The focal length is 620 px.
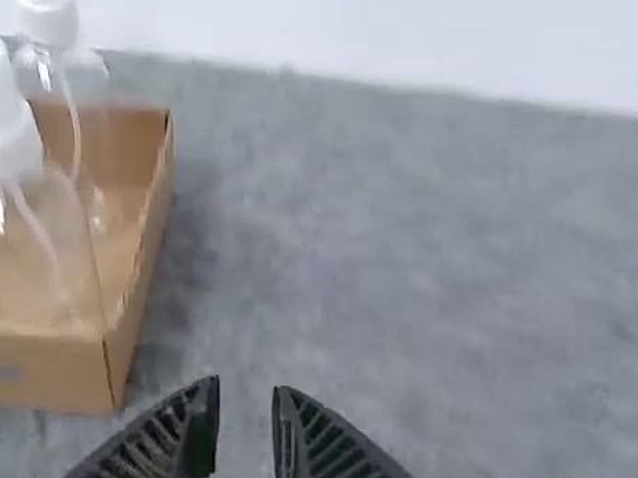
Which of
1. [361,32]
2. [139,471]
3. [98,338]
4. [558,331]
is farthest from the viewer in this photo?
[361,32]

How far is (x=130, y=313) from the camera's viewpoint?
29.7 centimetres

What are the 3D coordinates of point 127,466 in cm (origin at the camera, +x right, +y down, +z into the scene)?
(-3.1, 3.7, 9.8)

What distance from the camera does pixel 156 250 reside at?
1.185ft

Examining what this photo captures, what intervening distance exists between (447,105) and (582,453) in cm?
29.2

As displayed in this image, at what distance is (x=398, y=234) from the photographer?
1.305 ft

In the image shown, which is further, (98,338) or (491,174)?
(491,174)

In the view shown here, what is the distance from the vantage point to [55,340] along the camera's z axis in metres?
0.249

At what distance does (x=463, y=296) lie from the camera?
1.191 ft

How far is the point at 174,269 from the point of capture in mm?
362

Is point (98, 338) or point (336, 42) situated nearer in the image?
point (98, 338)

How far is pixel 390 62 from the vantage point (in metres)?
0.506

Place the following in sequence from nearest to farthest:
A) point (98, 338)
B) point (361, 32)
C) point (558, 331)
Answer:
point (98, 338), point (558, 331), point (361, 32)

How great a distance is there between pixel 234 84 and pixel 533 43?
0.228m

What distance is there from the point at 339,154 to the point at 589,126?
19.6 cm

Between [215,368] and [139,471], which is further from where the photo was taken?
[215,368]

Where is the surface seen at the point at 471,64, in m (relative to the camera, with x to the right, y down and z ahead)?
(0.118, -0.135, 0.504)

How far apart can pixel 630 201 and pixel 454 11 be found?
18.3cm

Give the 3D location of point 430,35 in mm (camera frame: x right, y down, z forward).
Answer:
(83, -154, 490)

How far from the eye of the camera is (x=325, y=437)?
0.108 m

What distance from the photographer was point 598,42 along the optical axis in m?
0.486

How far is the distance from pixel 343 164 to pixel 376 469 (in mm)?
356

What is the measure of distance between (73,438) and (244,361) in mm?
91
